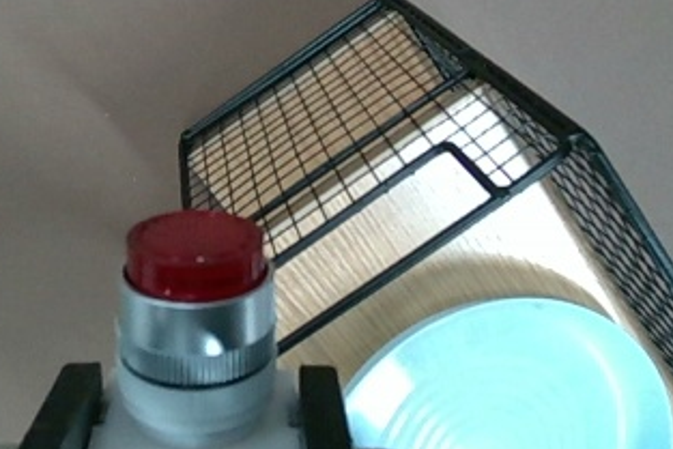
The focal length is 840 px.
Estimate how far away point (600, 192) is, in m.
0.30
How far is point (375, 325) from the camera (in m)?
0.39
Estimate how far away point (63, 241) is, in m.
0.53
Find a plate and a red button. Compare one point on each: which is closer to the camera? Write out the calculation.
Plate: at (523, 387), depth: about 40.3 cm
Red button: at (188, 256), depth: about 13.5 cm
Depths: 13.5 < 40.3
Closer: red button
